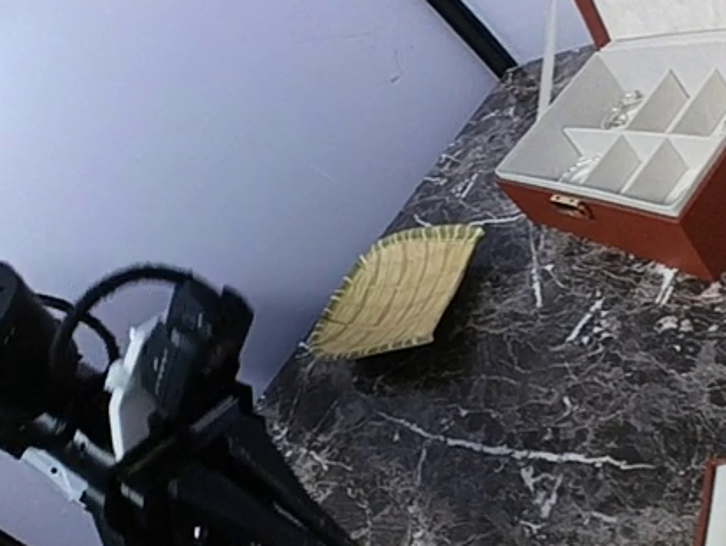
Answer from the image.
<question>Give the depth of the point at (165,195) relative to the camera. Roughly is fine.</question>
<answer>I'd estimate 74 centimetres.</answer>
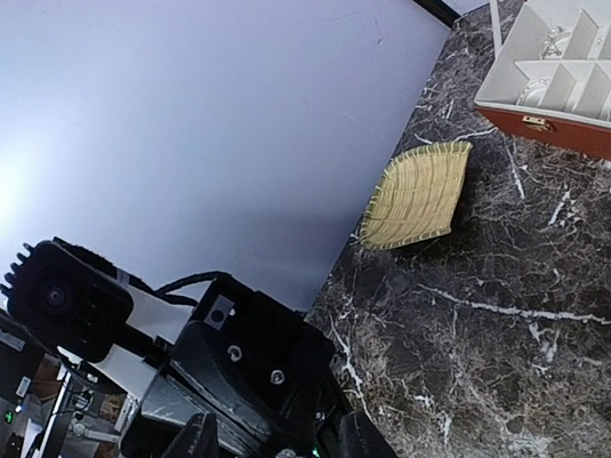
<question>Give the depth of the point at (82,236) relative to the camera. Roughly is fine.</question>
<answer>I'd estimate 65 centimetres.</answer>
